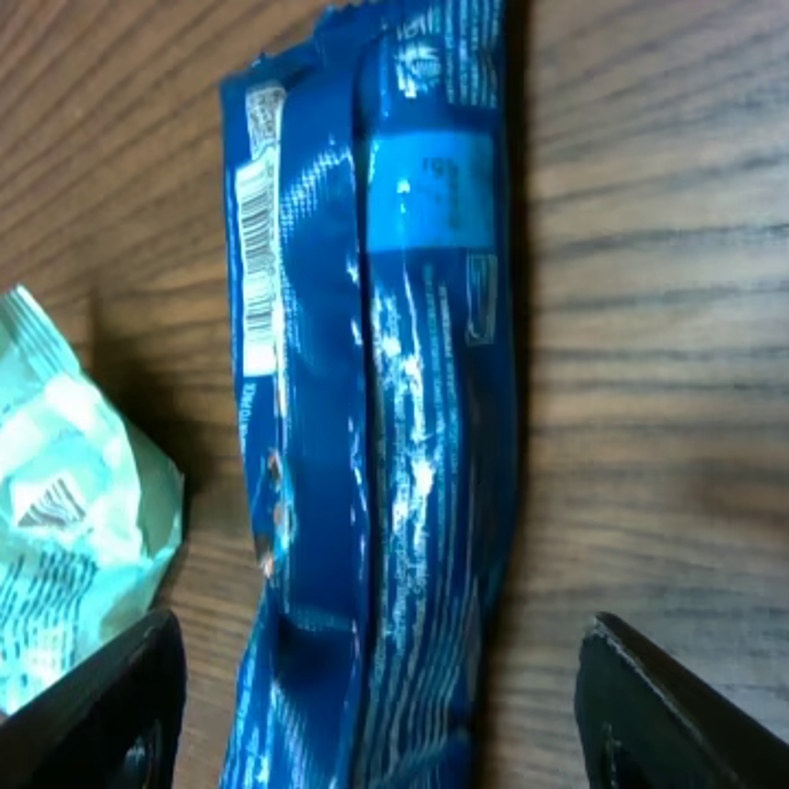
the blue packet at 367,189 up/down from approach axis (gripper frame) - 5 centimetres up
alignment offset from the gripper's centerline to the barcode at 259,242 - 2 centimetres left, 4 centimetres up
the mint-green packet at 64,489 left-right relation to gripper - Left
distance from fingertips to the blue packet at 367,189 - 7 centimetres
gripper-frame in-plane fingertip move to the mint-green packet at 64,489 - 8 centimetres left, 2 centimetres down
